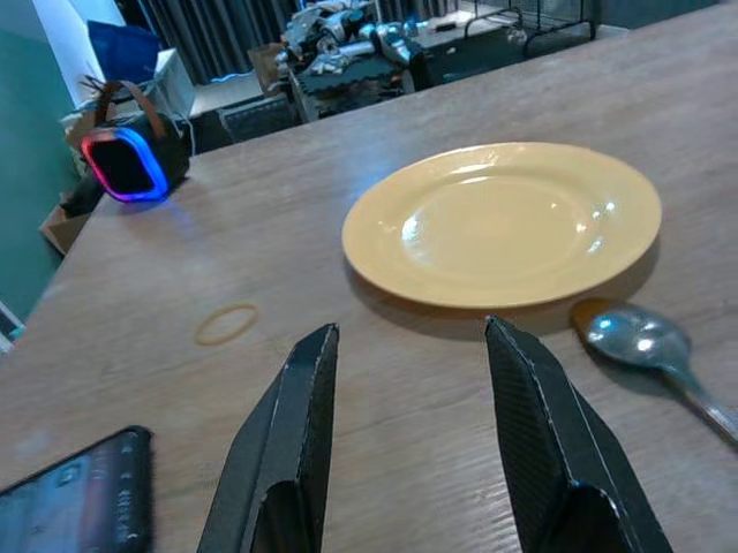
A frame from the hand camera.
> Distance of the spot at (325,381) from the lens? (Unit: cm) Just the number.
9.2
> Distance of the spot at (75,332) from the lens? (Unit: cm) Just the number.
35.7
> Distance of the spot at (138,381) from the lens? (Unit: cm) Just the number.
29.4
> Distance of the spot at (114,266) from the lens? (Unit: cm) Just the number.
42.9
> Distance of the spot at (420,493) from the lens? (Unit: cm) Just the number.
19.3
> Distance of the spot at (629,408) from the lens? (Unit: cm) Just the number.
20.0
